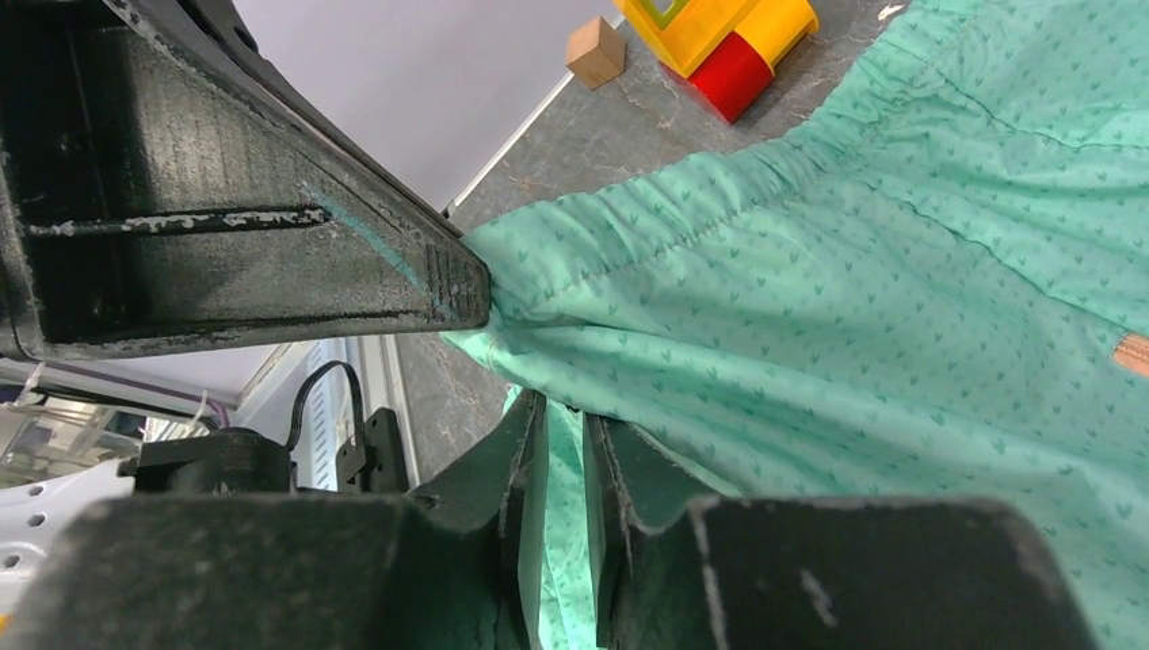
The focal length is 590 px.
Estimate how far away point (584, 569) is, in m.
0.267
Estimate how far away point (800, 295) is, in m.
0.152
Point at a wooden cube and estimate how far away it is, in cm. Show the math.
Position in the image: (596, 52)
Opposite edges: (571, 70), (621, 36)
Size in pixels = sqrt((621 - 571)**2 + (70 - 36)**2) = 60 px
Physical size ~ 4.2 cm
Depth = focal length * physical size / size in pixels = 590 * 4.2 / 60 = 41.3 cm
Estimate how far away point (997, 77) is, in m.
0.186
